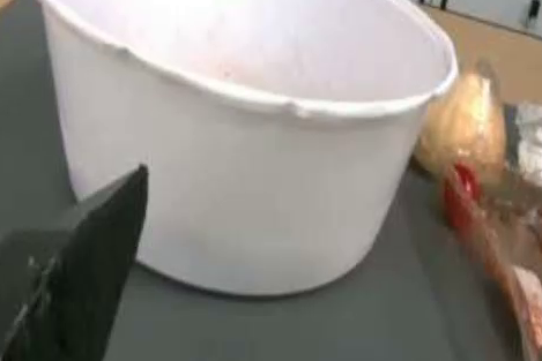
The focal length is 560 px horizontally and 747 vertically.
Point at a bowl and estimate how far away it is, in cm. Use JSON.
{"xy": [250, 132], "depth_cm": 22.2}
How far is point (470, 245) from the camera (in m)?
0.35
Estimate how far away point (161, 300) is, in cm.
26.3
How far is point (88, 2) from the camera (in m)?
0.33
